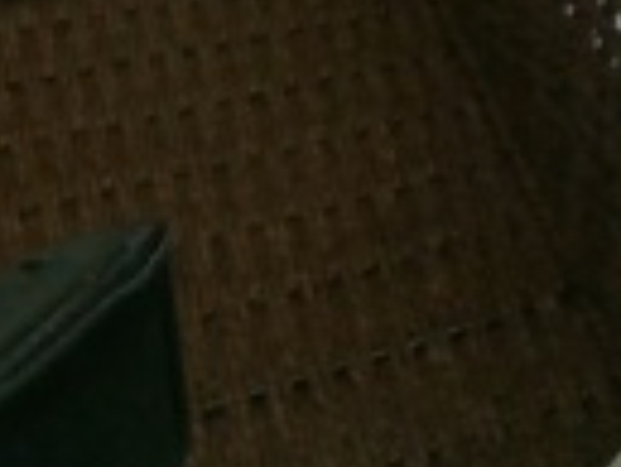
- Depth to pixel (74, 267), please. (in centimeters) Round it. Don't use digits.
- Eight centimetres
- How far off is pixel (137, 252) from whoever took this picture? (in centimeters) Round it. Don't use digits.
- Nine centimetres
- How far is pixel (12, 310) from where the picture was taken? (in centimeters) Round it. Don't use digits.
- Eight centimetres
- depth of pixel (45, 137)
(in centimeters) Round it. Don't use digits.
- Thirty-four centimetres
